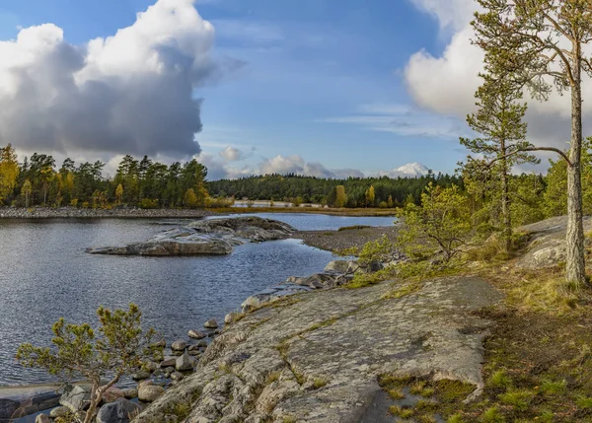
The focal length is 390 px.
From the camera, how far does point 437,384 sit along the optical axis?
8438 millimetres

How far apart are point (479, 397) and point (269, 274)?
3409 centimetres

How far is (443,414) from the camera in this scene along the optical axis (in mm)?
7410

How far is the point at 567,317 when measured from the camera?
423 inches

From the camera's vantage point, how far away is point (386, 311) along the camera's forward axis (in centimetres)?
1364

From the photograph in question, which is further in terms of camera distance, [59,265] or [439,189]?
[59,265]

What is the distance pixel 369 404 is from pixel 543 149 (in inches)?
383

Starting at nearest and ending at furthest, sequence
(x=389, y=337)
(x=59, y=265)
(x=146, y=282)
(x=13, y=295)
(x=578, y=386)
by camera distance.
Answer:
1. (x=578, y=386)
2. (x=389, y=337)
3. (x=13, y=295)
4. (x=146, y=282)
5. (x=59, y=265)

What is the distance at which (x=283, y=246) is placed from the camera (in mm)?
66812

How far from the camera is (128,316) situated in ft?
46.1

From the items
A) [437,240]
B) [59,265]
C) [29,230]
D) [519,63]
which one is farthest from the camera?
[29,230]

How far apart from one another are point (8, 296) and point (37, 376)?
16.8 metres

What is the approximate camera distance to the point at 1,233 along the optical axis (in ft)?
235

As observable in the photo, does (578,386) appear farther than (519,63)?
No

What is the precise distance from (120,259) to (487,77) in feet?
152

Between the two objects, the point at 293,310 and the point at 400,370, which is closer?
the point at 400,370

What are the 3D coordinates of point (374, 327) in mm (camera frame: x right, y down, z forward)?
(2415, 3585, 12125)

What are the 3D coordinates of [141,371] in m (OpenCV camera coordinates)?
(-6.95, 7.20, 17.73)

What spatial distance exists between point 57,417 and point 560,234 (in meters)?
21.4

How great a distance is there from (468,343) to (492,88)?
896 centimetres

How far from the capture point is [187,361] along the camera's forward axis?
18.2 meters

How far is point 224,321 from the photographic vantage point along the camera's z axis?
25016mm

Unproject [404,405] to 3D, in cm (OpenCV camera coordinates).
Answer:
(215, 387, 784)
